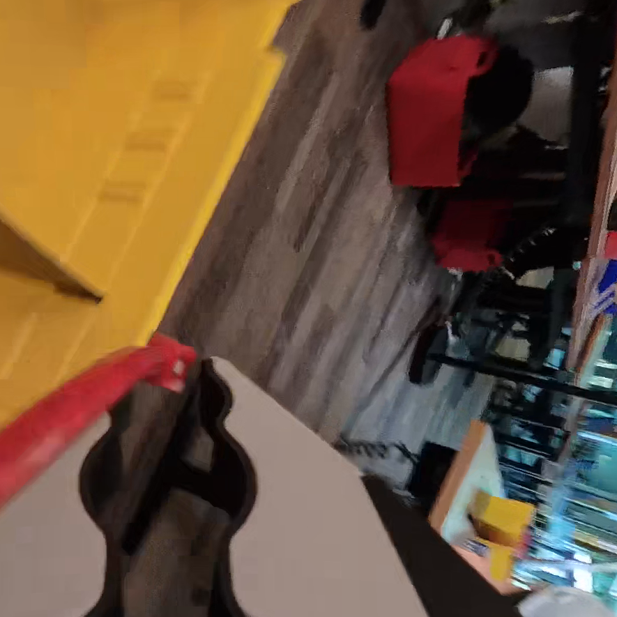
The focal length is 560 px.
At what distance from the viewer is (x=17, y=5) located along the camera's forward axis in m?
0.23

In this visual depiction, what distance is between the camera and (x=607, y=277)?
3255 millimetres

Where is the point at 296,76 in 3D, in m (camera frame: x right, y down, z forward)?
(-0.069, -0.632, 1.806)

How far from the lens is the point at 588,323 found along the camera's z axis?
11.022 ft

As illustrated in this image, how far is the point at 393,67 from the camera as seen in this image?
7.828ft

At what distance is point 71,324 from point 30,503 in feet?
0.43

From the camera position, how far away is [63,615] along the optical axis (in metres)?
0.06

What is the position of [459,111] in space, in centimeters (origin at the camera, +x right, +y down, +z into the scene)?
(45.7, -61.9, 226.6)

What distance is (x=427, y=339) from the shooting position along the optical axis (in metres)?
3.47

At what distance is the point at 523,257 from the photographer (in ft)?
11.22

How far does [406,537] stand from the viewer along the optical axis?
0.275 ft

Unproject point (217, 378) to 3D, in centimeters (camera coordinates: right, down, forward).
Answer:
(-2.0, 1.6, 12.0)

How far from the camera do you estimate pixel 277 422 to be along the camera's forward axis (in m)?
0.11
